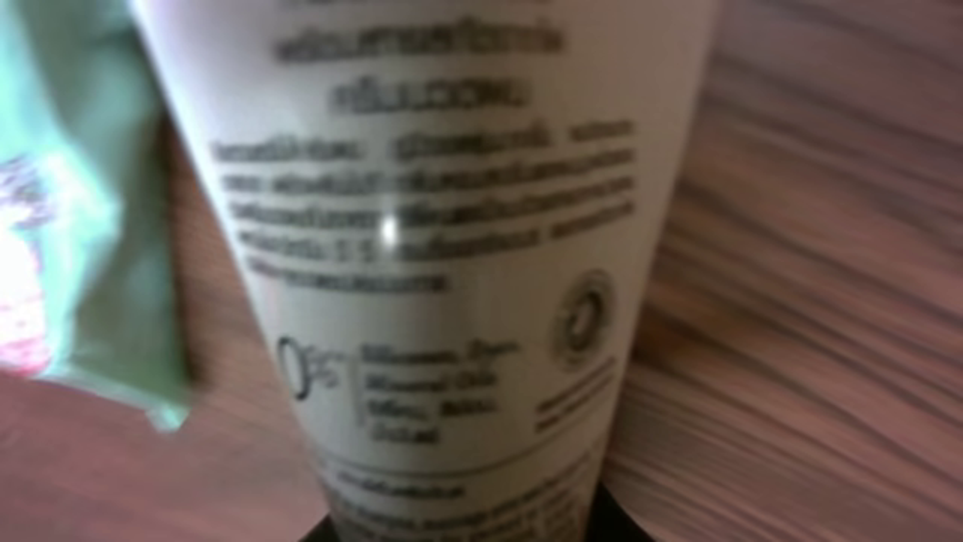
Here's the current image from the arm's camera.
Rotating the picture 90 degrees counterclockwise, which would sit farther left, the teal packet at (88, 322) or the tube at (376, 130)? the tube
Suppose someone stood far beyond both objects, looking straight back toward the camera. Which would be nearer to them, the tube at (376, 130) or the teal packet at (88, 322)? the teal packet
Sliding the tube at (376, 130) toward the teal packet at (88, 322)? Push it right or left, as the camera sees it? left
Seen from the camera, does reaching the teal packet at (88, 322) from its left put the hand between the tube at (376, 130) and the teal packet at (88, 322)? no
